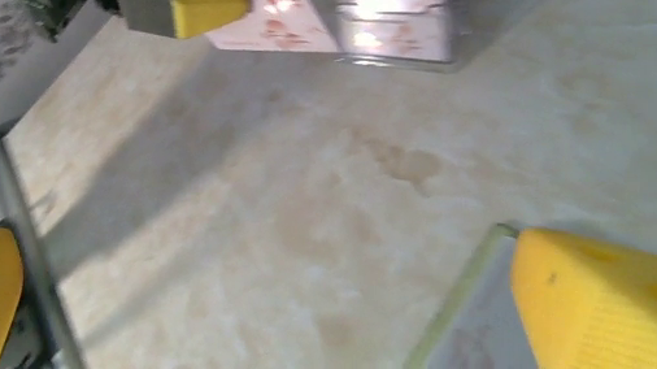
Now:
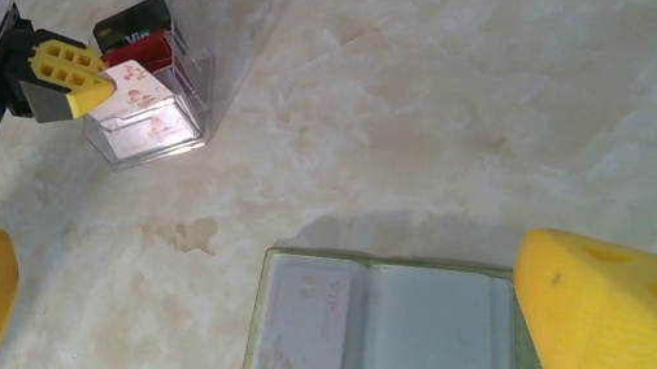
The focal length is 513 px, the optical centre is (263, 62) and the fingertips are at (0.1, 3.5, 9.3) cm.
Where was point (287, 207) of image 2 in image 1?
[538, 188]
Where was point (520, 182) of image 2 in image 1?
out of view
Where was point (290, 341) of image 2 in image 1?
[499, 337]
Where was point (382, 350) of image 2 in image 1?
out of view
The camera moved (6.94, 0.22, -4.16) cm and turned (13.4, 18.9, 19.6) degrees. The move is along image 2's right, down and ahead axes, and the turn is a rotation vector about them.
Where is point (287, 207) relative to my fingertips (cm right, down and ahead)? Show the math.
In image 1: (538, 188)
Lens distortion: small
Corrected for the turn = (538, 188) rotated by (-13.4, -18.9, -19.6) degrees = (403, 229)
Parallax in x = 403 - 287 = 116 px
Pixels from centre = 403 - 263 = 140 px
Depth = (focal length * move right - pixels from centre * move ahead) / parallax = (513 * 6.94 - 140 * (-4.16)) / 116 = (3560.22 - (-582.4)) / 116 = 4142.62 / 116 = 35.7 cm
Right of the camera = (x - centre x) * depth / focal length = (287 - 263) * 35.7 / 513 = 1.7 cm
Down from the camera = (y - centre y) * depth / focal length = (207 - 62) * 35.7 / 513 = 10.1 cm
Offset = (right, down, depth) - fingertips = (1.7, 10.1, 35.7) - (0.1, 3.5, 9.3) = (1.6, 6.6, 26.4) cm
Would closing now pinch that exact spot? no
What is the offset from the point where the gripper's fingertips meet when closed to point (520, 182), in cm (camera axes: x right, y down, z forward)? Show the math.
In image 1: out of view, so can't triangulate
Estimated depth ≈ 28.5 cm
Right of the camera = (x - centre x) * depth / focal length = (520 - 263) * 28.5 / 513 = 14.3 cm
Down from the camera = (y - centre y) * depth / focal length = (182 - 62) * 28.5 / 513 = 6.7 cm
Offset = (right, down, depth) - fingertips = (14.3, 6.7, 28.5) - (0.1, 3.5, 9.3) = (14.2, 3.2, 19.2) cm
Would closing now pinch that exact spot? no
